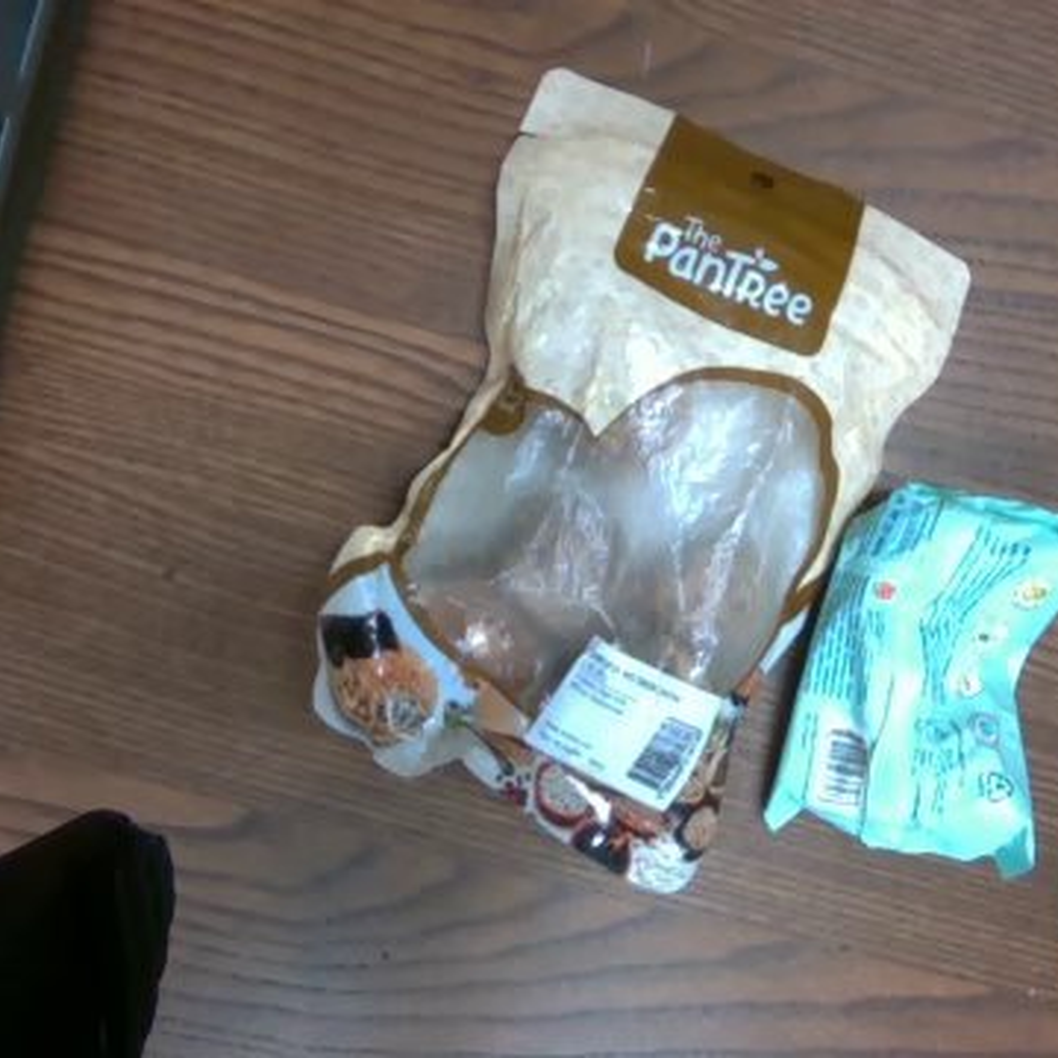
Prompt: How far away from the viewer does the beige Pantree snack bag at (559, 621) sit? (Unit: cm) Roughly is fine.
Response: 28 centimeters.

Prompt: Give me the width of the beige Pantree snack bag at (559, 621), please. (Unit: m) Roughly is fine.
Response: 0.12 meters.

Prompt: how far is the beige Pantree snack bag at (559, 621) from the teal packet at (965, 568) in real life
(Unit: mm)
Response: 122 millimeters.

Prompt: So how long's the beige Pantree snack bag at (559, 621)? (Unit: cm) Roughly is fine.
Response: 21 centimeters.

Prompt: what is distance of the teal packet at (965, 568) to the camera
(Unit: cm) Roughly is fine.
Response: 29 centimeters.

